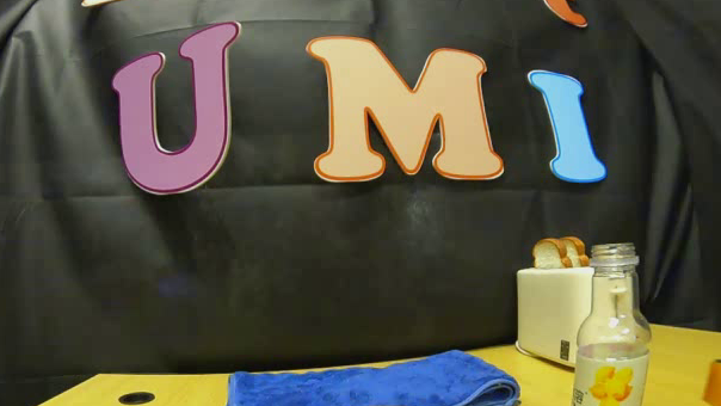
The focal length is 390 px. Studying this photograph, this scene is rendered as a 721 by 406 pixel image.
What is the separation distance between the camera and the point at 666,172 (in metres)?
0.708

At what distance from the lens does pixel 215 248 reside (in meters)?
0.565

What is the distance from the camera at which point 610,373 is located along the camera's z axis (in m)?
0.194

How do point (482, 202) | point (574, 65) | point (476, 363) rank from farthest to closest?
1. point (574, 65)
2. point (482, 202)
3. point (476, 363)

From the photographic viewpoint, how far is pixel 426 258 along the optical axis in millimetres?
612

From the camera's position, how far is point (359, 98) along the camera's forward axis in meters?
0.614

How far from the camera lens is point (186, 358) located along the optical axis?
0.539 metres

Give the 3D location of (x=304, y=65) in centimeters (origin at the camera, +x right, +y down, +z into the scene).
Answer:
(-9.2, -27.8, 62.6)

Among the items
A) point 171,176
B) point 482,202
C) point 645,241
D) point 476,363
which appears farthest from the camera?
point 645,241

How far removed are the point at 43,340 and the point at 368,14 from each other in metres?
0.891

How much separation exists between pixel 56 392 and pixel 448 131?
859mm

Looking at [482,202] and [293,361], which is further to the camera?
[482,202]

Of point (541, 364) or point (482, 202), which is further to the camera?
point (482, 202)

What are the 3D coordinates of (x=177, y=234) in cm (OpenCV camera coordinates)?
(-29.2, 4.7, 55.9)

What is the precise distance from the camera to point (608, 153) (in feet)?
2.359

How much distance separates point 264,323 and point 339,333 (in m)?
0.125

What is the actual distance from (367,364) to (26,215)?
26.24 inches

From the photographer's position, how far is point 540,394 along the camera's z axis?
1.198ft

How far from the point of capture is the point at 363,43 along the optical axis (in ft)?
2.079

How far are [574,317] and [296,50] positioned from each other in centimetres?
64.9

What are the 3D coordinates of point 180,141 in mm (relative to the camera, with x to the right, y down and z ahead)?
(-280, -122, 556)

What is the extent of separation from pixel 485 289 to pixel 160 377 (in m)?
0.582

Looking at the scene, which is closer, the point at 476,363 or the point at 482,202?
the point at 476,363
